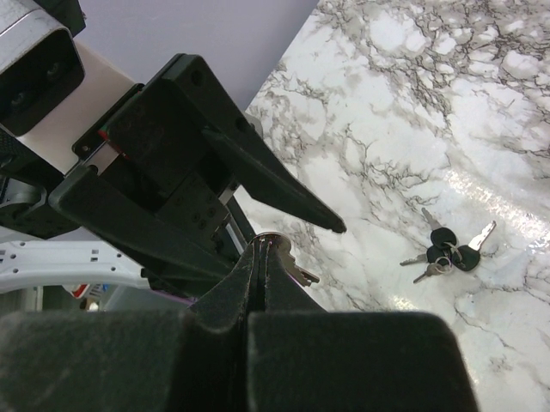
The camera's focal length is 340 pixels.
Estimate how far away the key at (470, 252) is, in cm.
31.2
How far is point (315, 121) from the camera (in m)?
0.518
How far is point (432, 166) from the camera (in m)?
0.370
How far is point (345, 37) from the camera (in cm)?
52.3
